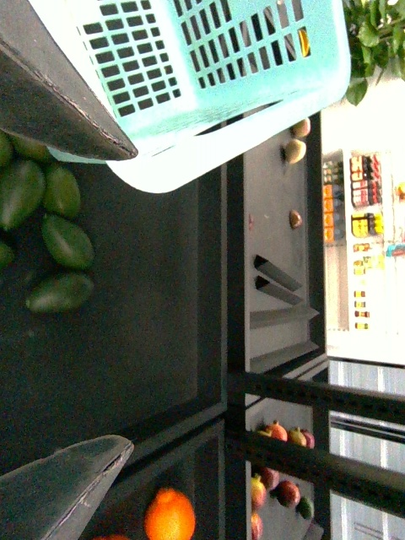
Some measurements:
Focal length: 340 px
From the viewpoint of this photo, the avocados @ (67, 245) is 47.6cm away.
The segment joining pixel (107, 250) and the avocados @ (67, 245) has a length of 9.8cm.
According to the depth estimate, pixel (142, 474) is 56.4cm from the camera.
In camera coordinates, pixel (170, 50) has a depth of 40.8cm.
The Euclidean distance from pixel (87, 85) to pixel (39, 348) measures 48.2cm.
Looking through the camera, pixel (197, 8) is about 37.0cm away.
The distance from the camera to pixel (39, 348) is 48.3cm.
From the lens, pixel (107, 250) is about 56.8cm away.
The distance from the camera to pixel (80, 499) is 7.5cm.
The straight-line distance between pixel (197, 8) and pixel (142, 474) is 67.2cm.
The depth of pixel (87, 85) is 7.6cm.
